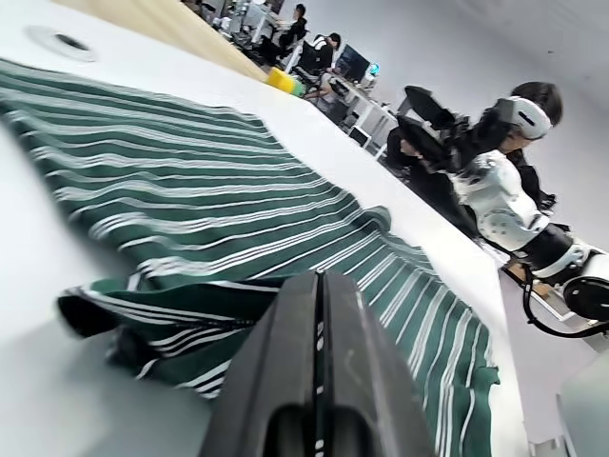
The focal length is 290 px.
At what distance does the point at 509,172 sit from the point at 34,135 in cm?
46.1

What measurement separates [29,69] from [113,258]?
20.5 cm

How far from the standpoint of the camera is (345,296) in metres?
0.078

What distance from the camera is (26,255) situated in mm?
138

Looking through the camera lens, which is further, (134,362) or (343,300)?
(134,362)

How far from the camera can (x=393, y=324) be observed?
10.32 inches

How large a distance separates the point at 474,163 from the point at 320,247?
234mm

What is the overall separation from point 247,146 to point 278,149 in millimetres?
65

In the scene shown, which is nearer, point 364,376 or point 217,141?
point 364,376

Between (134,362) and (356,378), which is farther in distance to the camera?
(134,362)

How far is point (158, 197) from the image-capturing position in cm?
20.2

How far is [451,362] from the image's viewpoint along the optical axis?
27.3 centimetres

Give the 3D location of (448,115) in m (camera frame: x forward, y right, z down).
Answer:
(0.363, 0.173, -0.167)

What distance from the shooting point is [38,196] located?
161 mm

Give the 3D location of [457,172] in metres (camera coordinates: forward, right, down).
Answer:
(0.372, 0.188, -0.098)

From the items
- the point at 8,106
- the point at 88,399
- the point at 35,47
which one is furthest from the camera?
the point at 35,47

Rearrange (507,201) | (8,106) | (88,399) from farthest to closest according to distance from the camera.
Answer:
(507,201) → (8,106) → (88,399)

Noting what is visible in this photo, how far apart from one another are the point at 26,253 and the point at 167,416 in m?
0.104

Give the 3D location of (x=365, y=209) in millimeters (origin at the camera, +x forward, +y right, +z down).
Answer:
(413, 79, -56)

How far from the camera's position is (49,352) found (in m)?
0.117

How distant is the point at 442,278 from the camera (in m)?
0.416

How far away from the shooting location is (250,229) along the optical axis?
0.240 metres

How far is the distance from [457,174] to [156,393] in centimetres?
38.9
